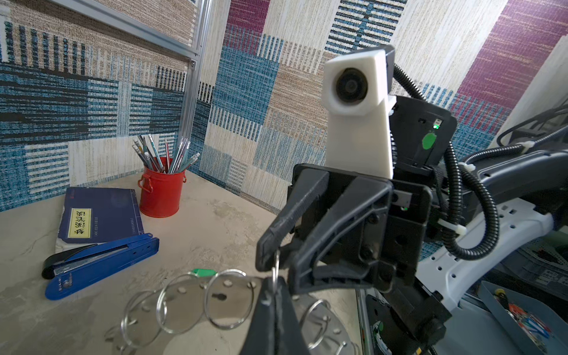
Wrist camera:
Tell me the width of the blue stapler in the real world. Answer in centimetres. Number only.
5.8

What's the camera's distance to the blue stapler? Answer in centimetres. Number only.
30.4

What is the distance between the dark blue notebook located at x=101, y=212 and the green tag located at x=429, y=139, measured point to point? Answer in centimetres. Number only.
58.2

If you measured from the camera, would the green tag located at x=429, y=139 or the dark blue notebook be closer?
green tag

